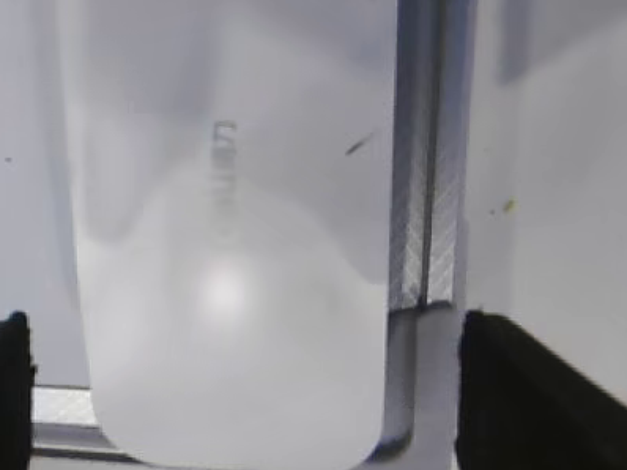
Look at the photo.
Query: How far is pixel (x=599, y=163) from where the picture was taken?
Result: It's 18.6 centimetres away.
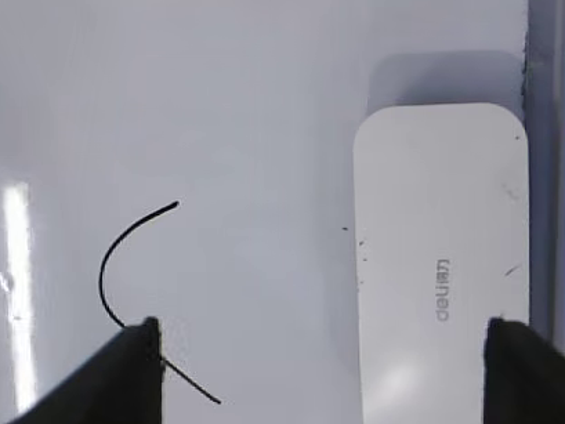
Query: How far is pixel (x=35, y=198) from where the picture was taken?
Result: It's 30.3 centimetres away.
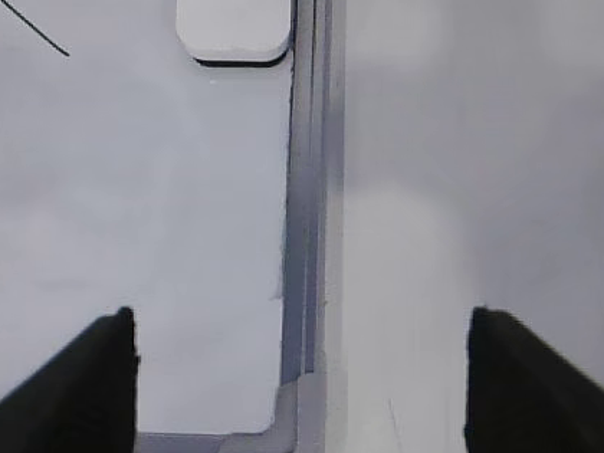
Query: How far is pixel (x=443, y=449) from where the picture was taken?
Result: It's 34.0 centimetres away.
